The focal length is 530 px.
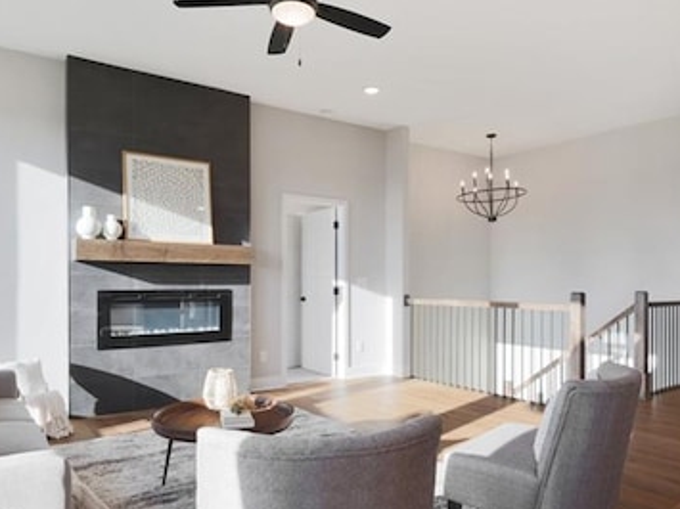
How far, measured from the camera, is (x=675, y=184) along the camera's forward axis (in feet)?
19.9

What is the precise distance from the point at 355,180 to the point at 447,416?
319 centimetres

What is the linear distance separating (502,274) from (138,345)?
5.39 metres

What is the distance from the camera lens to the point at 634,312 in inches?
209

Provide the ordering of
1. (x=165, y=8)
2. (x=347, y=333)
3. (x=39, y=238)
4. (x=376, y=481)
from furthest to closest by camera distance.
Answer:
1. (x=347, y=333)
2. (x=39, y=238)
3. (x=165, y=8)
4. (x=376, y=481)

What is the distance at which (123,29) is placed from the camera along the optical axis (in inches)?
160

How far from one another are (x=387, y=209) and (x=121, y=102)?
11.1 ft

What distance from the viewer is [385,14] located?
3827 mm

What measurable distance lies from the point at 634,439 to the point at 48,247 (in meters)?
4.96

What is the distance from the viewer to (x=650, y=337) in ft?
18.3

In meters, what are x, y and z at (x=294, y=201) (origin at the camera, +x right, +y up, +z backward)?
(-0.55, 0.61, -6.35)

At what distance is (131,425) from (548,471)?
3416 mm

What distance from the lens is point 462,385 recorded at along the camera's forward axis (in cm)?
599

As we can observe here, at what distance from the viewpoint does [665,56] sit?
451cm

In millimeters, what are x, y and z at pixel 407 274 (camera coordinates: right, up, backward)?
(831, -265, -6668)

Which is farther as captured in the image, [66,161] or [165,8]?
[66,161]

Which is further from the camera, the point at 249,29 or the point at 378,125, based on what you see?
the point at 378,125

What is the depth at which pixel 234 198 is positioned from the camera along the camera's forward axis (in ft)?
18.0

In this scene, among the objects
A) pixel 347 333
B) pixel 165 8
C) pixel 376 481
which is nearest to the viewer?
pixel 376 481

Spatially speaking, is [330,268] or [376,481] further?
[330,268]

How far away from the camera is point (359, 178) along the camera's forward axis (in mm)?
6721

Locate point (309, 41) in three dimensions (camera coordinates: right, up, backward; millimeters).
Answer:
(-244, 1654, -4255)

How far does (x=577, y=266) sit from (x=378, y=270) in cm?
266
